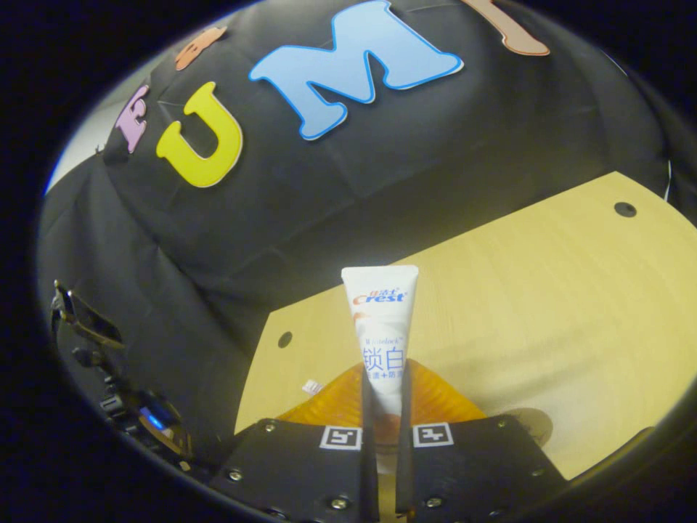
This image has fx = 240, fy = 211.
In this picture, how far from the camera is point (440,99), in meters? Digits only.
0.311
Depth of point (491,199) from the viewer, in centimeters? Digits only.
41.9
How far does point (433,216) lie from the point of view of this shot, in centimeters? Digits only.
48.3
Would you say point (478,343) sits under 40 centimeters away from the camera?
yes
